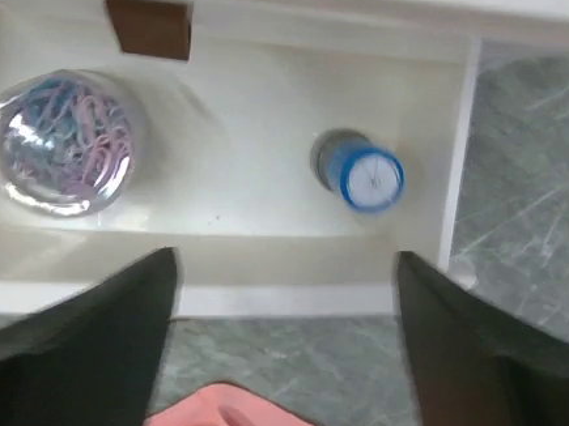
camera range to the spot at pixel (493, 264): 39.5 centimeters
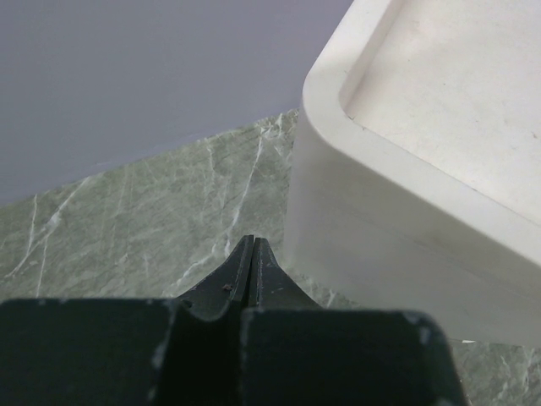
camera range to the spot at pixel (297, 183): 17.4 centimeters
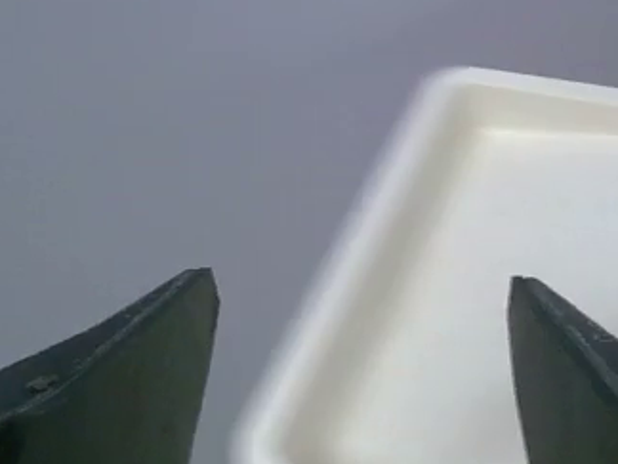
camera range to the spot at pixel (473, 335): 35.5 centimeters
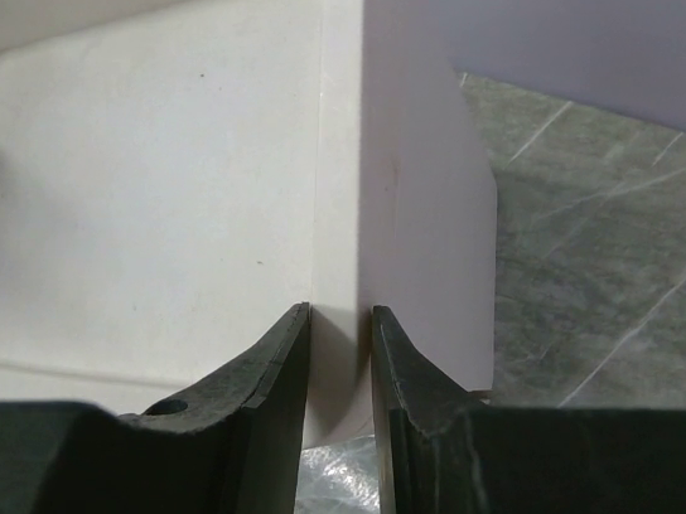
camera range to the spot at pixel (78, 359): 19.6 centimeters
